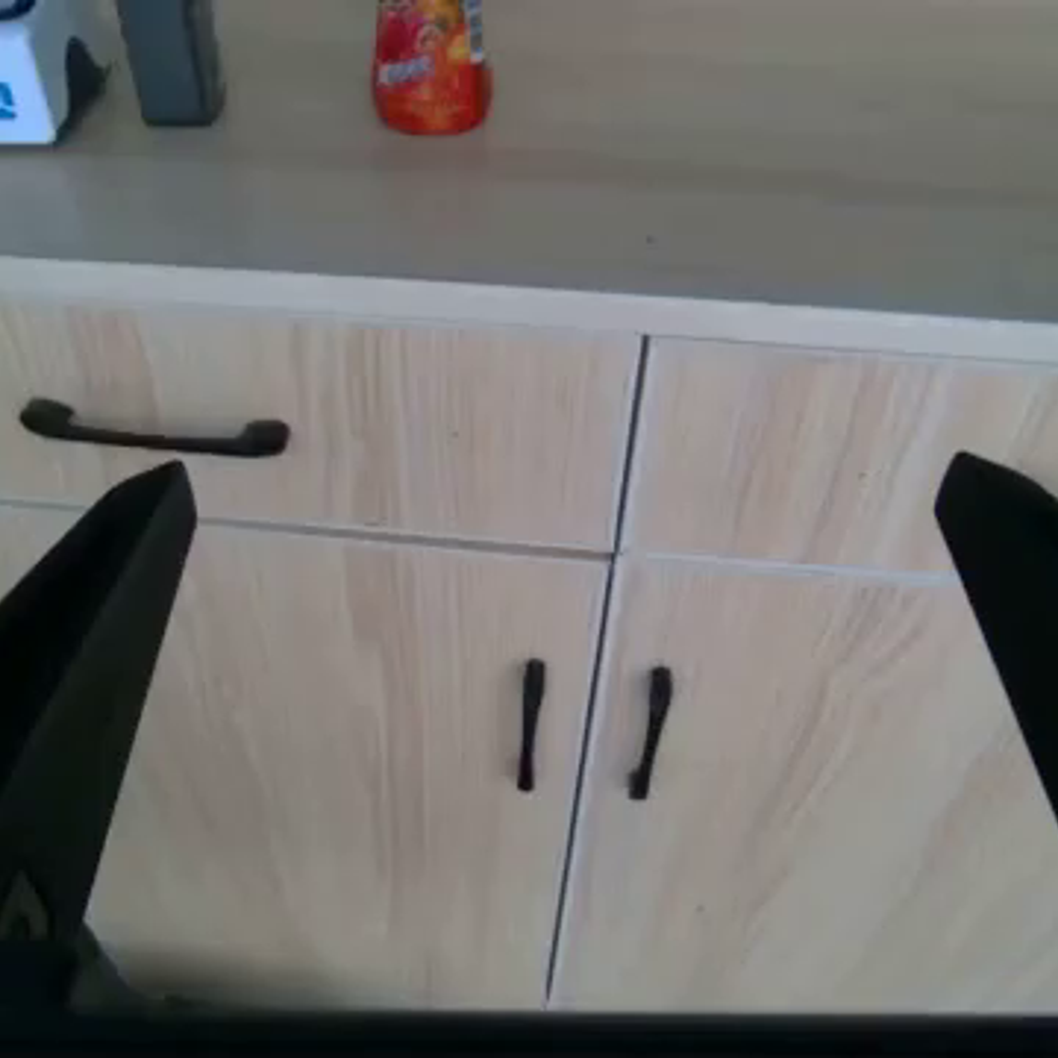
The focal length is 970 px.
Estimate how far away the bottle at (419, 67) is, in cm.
47.6
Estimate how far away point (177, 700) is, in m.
0.646
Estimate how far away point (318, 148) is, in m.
0.487
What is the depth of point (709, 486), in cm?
45.7
